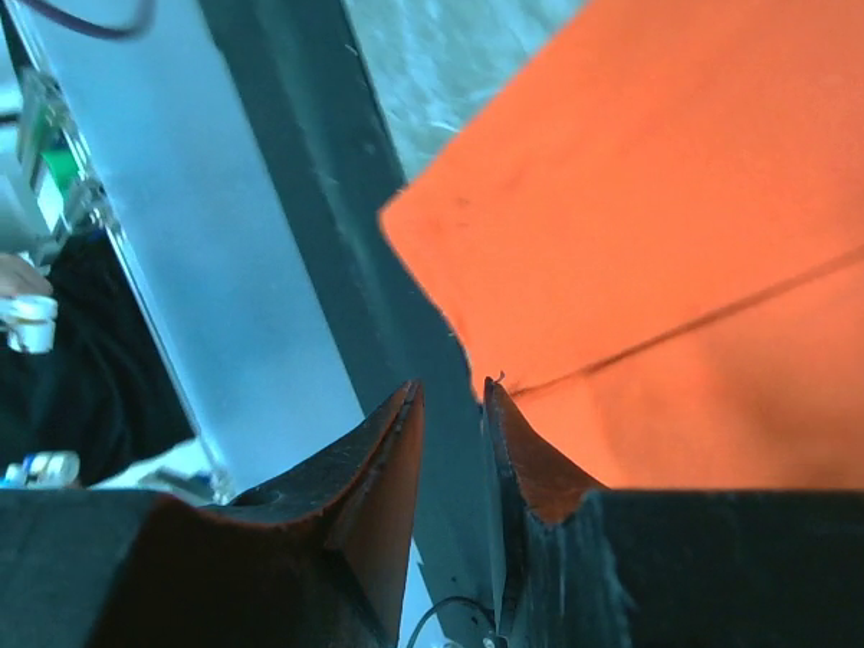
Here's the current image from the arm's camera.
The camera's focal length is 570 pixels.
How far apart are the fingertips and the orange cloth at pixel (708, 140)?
approximately 116 millimeters
